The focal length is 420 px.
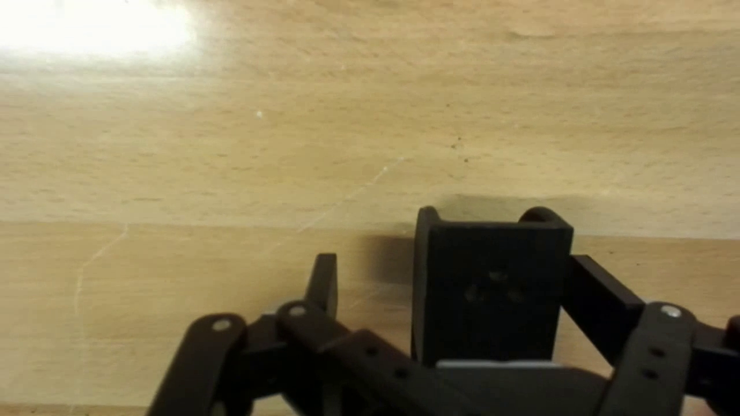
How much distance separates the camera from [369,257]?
181 millimetres

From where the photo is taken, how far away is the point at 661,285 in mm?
183

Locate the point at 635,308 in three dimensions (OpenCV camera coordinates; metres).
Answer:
(0.077, 0.028, 0.124)

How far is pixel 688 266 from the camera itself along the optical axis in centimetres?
18.0

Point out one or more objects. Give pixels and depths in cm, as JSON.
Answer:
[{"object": "black block", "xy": [491, 300], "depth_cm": 13.6}]

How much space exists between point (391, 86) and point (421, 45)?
1.8cm

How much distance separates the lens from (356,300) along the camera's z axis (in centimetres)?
18.8

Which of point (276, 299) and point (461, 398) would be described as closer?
point (461, 398)

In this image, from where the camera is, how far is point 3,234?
0.179m

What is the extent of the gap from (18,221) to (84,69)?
7.3 centimetres

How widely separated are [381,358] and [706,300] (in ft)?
0.570

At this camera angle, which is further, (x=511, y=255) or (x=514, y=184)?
(x=514, y=184)

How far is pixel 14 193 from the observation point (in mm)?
173

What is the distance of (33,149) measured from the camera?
0.546 ft

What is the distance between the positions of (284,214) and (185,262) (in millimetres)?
49

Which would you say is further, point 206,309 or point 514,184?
point 206,309

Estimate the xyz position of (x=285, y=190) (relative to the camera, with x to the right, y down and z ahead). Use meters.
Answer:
(-0.035, -0.008, 0.171)

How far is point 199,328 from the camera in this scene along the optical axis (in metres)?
0.106
